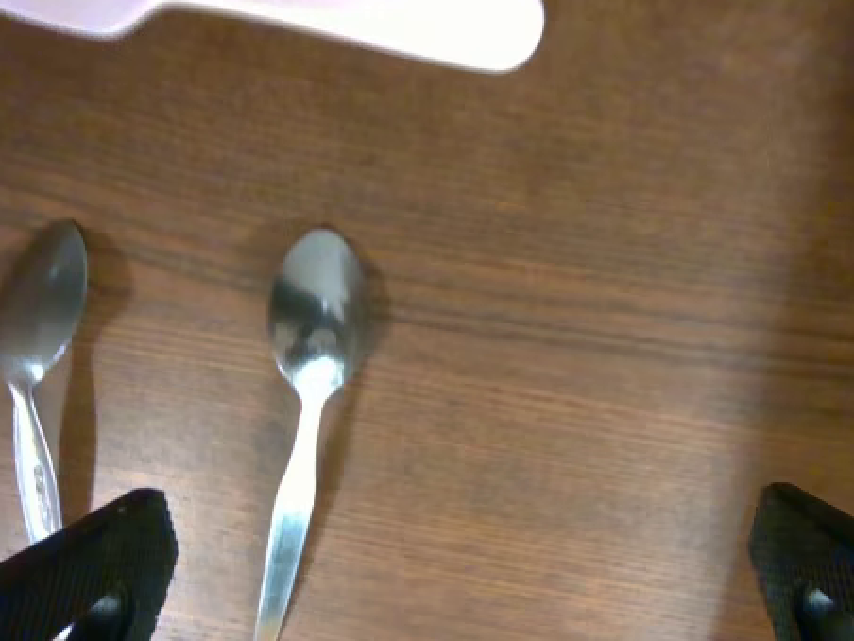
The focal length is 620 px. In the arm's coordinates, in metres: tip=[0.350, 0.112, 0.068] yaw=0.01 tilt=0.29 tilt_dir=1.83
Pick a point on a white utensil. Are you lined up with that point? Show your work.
White utensil: at (450, 14)
Where the gripper would land: (485, 375)
Offset right in the picture ≈ -0.010 m
Offset up in the picture ≈ 0.094 m
Picture right, in the arm's axes = (cos(yaw), sin(yaw)) = (cos(0.01), sin(0.01)) = (1.000, 0.010)
Picture up, in the arm's axes = (-sin(yaw), cos(yaw)) = (-0.010, 1.000)
Move = offset right · picture right + offset up · picture up = -0.010 · (1.000, 0.010) + 0.094 · (-0.010, 1.000) = (-0.011, 0.094) m
New position = tip + move = (0.350, 0.112) + (-0.011, 0.094) = (0.339, 0.206) m
Length of the move = √((-0.011)² + 0.094²) = 0.095 m
Lined up (within 0.02 m)? 0.095 ≥ 0.02, so no
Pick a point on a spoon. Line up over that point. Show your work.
Spoon: at (42, 292)
Where the gripper would land: (485, 375)
Offset right in the picture ≈ -0.118 m
Offset up in the picture ≈ 0.023 m
Picture right, in the arm's axes = (cos(yaw), sin(yaw)) = (cos(0.01), sin(0.01)) = (1.000, 0.010)
Picture up, in the arm's axes = (-sin(yaw), cos(yaw)) = (-0.010, 1.000)
Move = offset right · picture right + offset up · picture up = -0.118 · (1.000, 0.010) + 0.023 · (-0.010, 1.000) = (-0.118, 0.022) m
New position = tip + move = (0.350, 0.112) + (-0.118, 0.022) = (0.232, 0.134) m
Length of the move = √((-0.118)² + 0.022²) = 0.120 m
Already lined up (within 0.02 m)? 0.120 ≥ 0.02, so no
